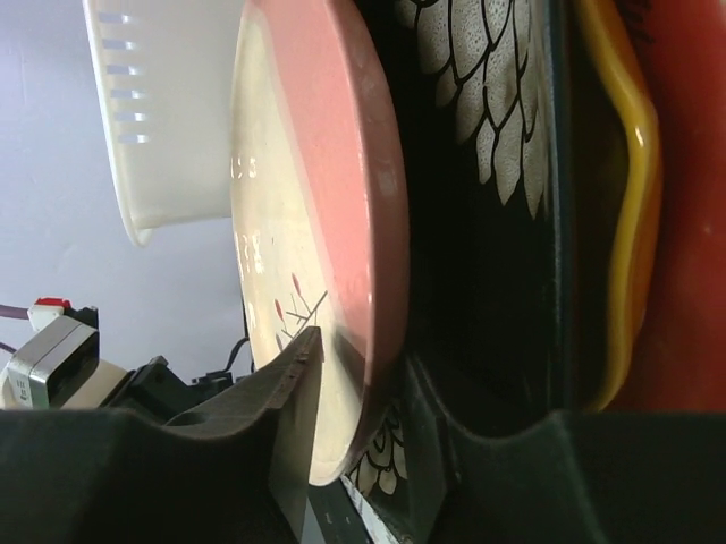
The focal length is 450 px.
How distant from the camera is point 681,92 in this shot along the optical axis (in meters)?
0.087

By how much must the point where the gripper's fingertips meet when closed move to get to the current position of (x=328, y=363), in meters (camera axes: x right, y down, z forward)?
(-0.011, 0.011, 0.004)

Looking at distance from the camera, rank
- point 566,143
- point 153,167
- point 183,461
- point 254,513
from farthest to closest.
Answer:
1. point 153,167
2. point 566,143
3. point 254,513
4. point 183,461

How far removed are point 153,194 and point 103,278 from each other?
688mm

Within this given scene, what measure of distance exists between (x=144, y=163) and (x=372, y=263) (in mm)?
187

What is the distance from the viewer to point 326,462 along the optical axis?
0.507 feet

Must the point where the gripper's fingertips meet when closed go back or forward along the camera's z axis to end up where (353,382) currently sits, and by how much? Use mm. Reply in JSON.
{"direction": "back", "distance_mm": 20}

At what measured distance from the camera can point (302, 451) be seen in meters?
0.092

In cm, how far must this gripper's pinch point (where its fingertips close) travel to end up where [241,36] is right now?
16.6

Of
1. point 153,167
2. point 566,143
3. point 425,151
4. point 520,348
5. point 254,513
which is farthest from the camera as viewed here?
point 153,167

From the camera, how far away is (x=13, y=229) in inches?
29.75

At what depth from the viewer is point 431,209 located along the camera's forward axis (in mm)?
134

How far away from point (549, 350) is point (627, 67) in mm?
58

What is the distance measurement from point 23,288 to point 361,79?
0.916m

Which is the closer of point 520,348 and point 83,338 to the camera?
point 520,348

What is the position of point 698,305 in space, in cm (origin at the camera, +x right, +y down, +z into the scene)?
(6.8, 0.6, 8.9)

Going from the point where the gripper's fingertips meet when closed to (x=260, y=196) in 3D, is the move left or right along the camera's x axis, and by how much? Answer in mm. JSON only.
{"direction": "left", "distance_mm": 55}

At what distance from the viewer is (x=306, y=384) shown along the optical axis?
9.6cm

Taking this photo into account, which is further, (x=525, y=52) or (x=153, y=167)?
(x=153, y=167)

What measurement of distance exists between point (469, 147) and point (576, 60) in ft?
0.109

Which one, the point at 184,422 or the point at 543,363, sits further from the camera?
the point at 543,363

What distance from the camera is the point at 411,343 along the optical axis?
0.121 metres

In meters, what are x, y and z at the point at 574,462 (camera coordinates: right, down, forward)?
(0.015, 0.013, 0.032)

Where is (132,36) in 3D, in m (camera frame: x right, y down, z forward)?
(-0.110, -0.115, 0.210)

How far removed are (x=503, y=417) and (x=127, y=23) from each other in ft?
0.776

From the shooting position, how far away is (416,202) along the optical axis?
141 millimetres

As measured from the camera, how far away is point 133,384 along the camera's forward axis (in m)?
0.281
